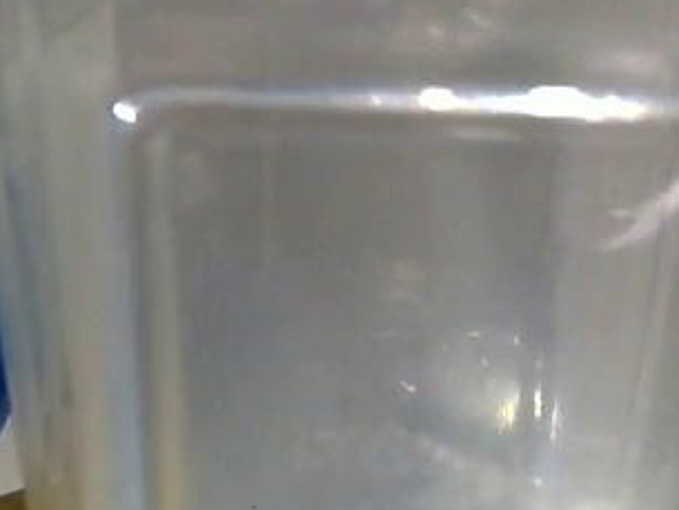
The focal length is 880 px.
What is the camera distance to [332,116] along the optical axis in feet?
0.220

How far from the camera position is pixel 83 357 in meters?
0.071

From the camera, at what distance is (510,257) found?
0.070 meters

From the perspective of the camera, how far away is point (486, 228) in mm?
69

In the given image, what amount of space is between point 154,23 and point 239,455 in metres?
0.034

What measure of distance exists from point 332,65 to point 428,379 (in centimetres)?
2.6

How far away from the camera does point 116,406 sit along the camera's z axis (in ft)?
0.234

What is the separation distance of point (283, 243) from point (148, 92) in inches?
0.61

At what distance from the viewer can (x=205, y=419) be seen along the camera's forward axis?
0.071 m

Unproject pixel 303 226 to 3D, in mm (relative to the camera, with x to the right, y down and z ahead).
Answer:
(-3, -2, 68)

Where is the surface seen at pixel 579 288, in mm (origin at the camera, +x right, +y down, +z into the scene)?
(20, 3, 71)

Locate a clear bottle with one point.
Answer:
(439, 379)

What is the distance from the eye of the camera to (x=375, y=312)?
70 millimetres

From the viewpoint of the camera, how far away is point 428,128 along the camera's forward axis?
6.8 centimetres

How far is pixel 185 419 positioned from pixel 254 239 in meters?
0.016
